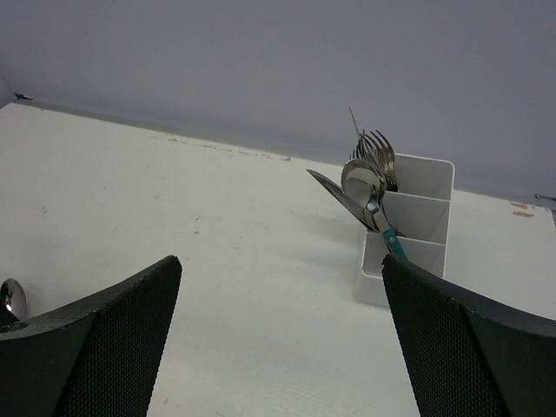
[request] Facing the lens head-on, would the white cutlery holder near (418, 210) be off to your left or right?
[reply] left
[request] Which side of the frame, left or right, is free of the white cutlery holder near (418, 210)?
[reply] left
